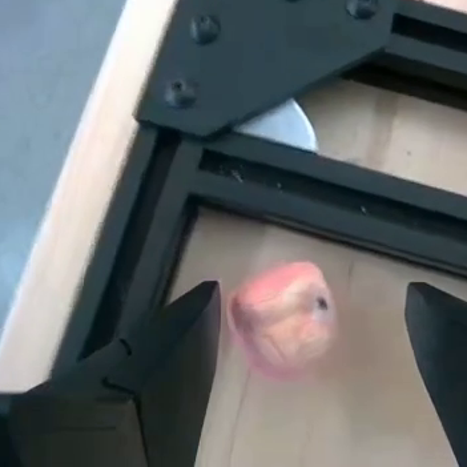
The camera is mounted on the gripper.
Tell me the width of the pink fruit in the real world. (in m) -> The breadth of the pink fruit is about 0.028 m.
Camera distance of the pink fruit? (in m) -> The depth of the pink fruit is 0.113 m.
